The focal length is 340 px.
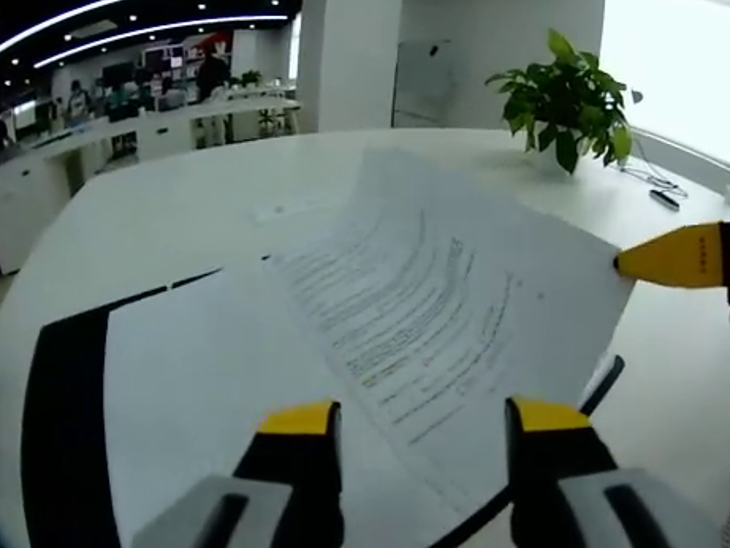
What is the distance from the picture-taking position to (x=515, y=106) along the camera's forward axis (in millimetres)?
717

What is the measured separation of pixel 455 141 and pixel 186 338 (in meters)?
0.953

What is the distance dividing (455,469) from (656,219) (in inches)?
27.62

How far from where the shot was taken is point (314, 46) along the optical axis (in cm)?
232.2

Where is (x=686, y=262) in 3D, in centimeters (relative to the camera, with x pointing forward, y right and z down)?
(8.3, 12.1, -0.2)

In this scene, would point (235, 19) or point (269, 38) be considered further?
point (269, 38)

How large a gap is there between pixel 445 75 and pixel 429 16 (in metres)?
0.810

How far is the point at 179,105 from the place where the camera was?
3.134 m

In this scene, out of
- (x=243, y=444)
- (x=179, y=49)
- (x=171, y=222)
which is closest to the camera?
(x=243, y=444)

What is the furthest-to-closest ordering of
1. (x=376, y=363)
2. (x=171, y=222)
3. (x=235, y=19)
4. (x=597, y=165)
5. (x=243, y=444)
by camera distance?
(x=235, y=19), (x=597, y=165), (x=171, y=222), (x=376, y=363), (x=243, y=444)

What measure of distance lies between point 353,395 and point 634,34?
270.9 cm

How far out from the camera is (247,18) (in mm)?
4834

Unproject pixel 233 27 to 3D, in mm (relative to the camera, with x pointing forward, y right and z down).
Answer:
(4923, -2887, -4715)

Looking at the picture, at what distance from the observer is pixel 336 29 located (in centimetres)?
217.5

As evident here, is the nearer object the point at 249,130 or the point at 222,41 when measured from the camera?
the point at 249,130

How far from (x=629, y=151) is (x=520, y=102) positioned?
0.340 meters

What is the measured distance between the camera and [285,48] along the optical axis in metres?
5.621

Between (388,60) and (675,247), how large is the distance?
3113mm

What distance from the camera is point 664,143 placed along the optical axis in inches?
54.28

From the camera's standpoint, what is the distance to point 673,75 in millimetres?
1152

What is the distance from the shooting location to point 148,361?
22.3 cm

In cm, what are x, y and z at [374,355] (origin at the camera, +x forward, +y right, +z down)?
(23.1, 0.6, 5.7)
